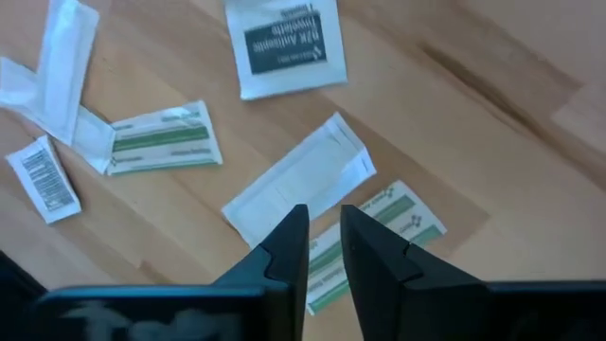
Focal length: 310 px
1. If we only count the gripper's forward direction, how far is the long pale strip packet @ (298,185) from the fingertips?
5.0 cm
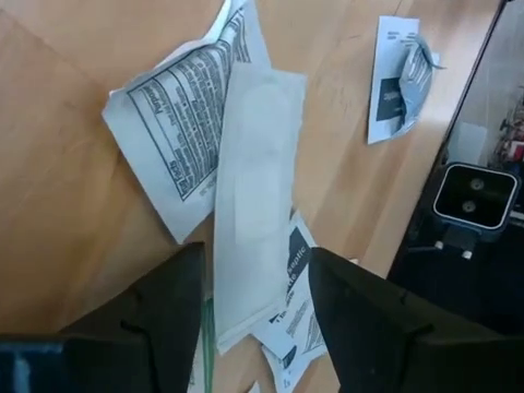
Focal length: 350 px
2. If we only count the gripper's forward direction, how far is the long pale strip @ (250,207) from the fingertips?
1.2 cm
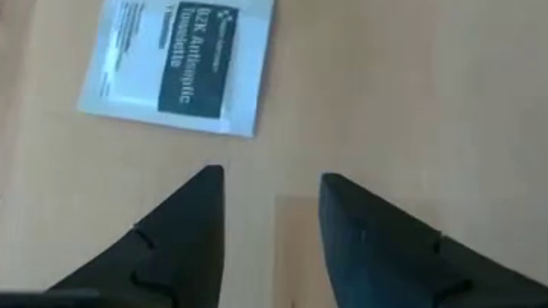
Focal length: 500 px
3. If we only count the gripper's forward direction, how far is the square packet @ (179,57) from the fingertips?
5.7 cm
